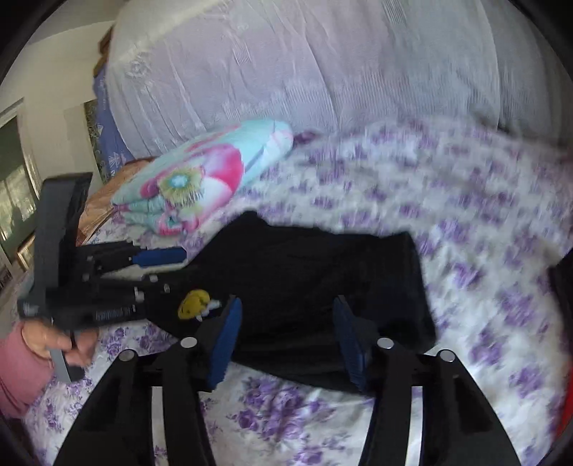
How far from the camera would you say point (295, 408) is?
0.132 m

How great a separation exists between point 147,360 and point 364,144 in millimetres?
507

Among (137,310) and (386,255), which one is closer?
(137,310)

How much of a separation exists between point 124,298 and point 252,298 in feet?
0.383

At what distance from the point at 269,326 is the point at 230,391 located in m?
0.069

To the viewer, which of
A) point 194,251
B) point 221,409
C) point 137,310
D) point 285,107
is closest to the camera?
point 137,310

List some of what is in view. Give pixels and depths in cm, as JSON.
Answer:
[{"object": "floral bedspread", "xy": [448, 229], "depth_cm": 26.3}]

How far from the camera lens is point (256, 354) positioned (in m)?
0.158

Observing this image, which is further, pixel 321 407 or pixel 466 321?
pixel 466 321

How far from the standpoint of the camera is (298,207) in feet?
1.293

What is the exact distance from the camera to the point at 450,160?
330 mm

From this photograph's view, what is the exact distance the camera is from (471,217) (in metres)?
0.268

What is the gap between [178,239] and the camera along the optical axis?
34.5 cm

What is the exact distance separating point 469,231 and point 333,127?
1.477 feet

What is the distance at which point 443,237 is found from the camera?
253 mm

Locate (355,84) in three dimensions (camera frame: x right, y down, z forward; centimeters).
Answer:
(16.9, -40.1, 43.0)

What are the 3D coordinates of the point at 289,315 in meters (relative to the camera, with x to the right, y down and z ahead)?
(0.001, 0.059, 0.174)

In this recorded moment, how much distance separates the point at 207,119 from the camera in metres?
0.657
